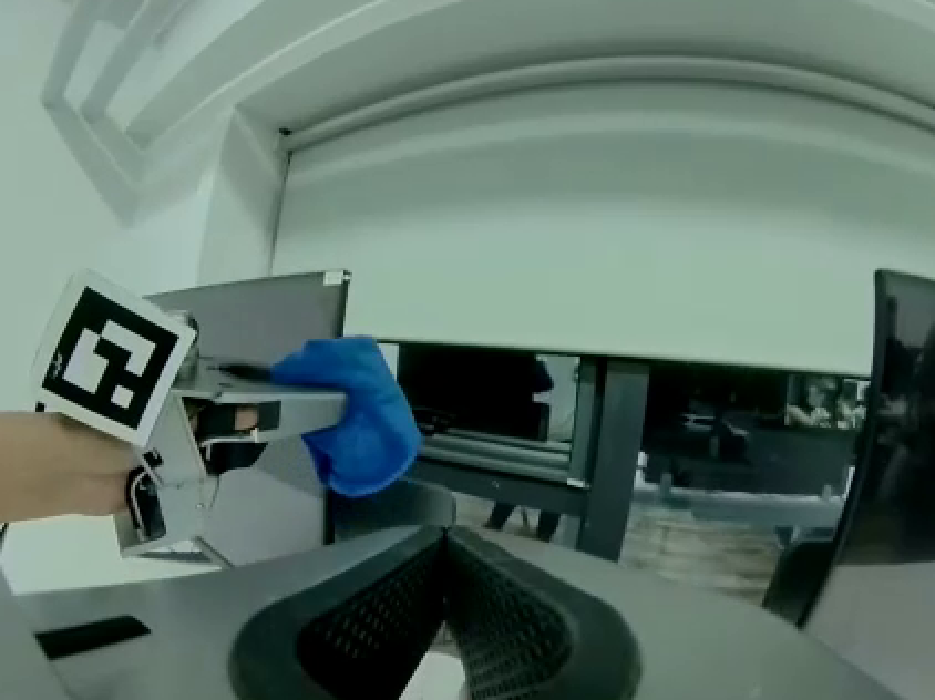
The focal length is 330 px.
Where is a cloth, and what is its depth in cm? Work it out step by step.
Pixel: (355, 413)
Edge pixels: (314, 339), (386, 486)
Span in pixels = sqrt((386 - 314)^2 + (486 - 339)^2) = 164 px
True span: about 12.3 cm
Depth = focal length * true span / span in pixels = 330 * 12.3 / 164 = 24.8 cm
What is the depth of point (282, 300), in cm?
31.2
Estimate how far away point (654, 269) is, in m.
0.503
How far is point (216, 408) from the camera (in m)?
0.179
